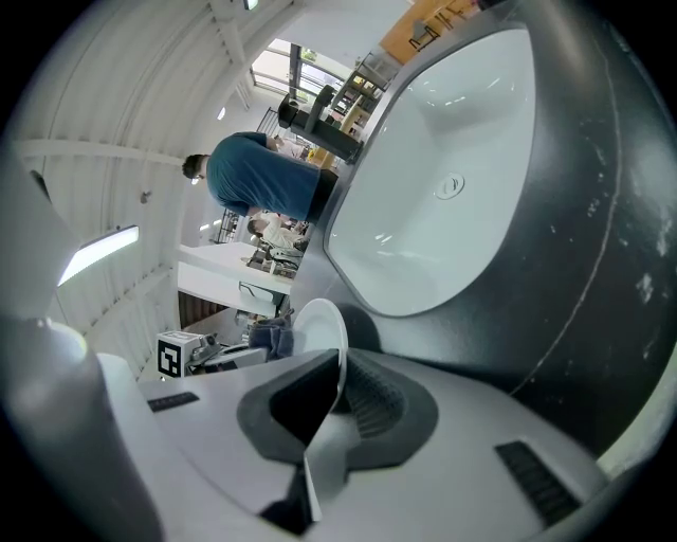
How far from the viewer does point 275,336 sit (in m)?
0.22

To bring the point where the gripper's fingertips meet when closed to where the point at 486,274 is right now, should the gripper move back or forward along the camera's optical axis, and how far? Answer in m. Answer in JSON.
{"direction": "back", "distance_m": 0.043}

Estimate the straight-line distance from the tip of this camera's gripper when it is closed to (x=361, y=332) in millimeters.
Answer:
39

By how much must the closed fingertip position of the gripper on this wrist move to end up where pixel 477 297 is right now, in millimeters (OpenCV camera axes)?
(74, -40, -42)

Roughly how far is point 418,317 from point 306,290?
0.23 metres

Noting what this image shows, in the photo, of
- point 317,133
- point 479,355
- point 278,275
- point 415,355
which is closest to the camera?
point 479,355

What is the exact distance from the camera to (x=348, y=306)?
16.2 cm

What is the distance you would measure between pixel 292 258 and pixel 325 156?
45.85 inches

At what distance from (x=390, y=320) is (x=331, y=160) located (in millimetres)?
1712

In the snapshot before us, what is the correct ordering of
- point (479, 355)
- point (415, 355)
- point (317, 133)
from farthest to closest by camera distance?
1. point (317, 133)
2. point (415, 355)
3. point (479, 355)

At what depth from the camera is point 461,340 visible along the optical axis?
6.5cm

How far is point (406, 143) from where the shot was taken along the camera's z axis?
0.27 metres

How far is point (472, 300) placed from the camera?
66mm

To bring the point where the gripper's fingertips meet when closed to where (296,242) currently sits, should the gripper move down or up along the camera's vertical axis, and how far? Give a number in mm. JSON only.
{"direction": "up", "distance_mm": 381}

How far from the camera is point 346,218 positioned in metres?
0.30

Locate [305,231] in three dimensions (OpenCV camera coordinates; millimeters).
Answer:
(-470, -518, 2027)

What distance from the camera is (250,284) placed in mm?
3003

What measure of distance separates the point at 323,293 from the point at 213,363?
7.63 inches

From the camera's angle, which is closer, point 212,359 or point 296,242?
point 212,359

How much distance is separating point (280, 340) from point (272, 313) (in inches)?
143.38

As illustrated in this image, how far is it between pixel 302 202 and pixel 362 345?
107.8 cm

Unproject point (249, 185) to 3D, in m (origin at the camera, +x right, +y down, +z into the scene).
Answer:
(-0.581, -0.538, 0.857)

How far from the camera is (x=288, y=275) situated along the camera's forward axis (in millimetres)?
3224

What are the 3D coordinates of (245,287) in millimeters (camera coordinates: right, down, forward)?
(-2095, 366, 3203)

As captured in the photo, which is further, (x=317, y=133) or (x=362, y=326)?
(x=317, y=133)

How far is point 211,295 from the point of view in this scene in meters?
2.77
